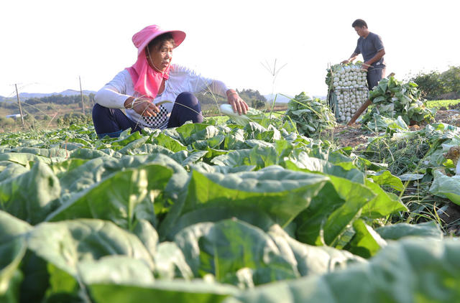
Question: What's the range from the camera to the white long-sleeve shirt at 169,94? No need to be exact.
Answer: That's 99 in.

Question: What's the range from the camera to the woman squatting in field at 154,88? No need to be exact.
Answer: That's 97 in.

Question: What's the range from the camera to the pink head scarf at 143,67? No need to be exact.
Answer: That's 94 in.

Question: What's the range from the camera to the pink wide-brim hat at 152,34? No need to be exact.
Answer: That's 90 in.

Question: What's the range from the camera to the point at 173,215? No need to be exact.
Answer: That's 39 in.

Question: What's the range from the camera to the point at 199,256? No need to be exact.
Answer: That's 36 in.

